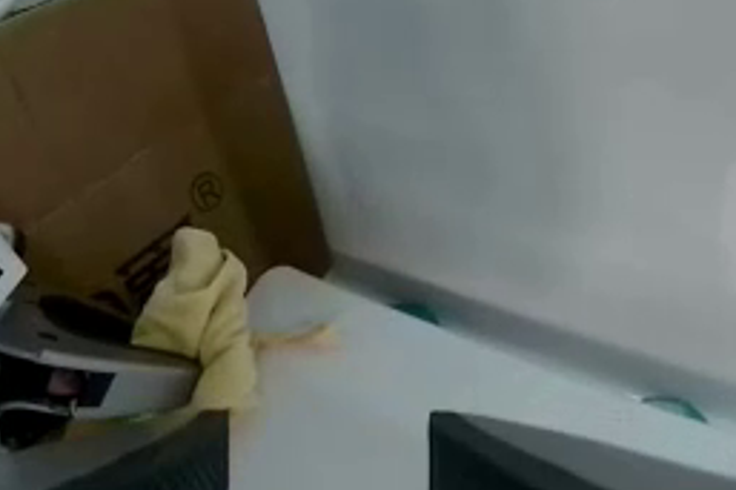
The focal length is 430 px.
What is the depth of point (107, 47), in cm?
27.6
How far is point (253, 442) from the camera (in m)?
0.214
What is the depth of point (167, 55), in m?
0.314
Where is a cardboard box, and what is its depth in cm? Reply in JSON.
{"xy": [118, 116], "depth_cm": 29.8}
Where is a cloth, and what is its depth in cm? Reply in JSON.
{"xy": [193, 313], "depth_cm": 22.7}
